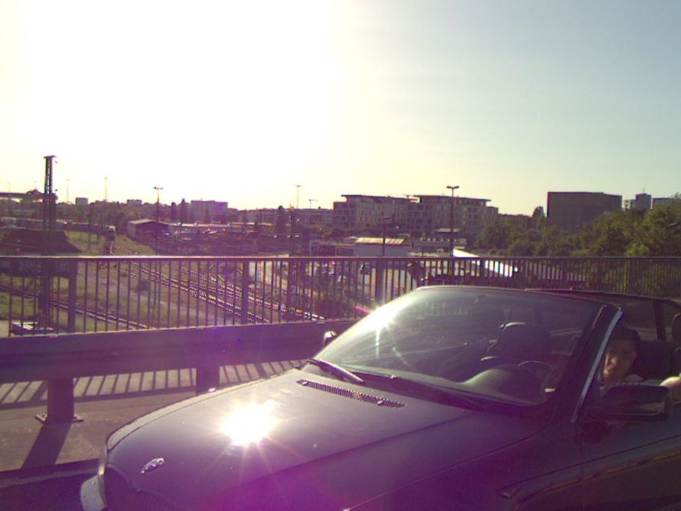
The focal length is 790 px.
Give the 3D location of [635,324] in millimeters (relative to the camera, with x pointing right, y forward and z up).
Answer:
(1743, 5144, -395)

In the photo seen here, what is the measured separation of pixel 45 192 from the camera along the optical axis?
2471 inches

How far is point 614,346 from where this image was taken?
16.7 feet

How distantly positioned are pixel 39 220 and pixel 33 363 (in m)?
61.6

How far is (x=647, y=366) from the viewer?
458cm

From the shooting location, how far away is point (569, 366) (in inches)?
206

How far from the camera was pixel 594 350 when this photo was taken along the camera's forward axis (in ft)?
16.8

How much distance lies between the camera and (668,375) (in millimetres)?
3657

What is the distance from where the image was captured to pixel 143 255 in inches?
361

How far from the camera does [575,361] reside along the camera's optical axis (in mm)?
5299

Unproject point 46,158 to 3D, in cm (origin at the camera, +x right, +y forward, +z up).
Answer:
(-2441, 6267, 774)

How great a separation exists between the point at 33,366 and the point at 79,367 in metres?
0.37

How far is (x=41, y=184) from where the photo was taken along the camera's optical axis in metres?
62.5

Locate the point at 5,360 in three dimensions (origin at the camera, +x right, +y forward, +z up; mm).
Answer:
(-2377, 5338, -714)

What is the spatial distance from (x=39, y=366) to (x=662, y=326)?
4.09 meters
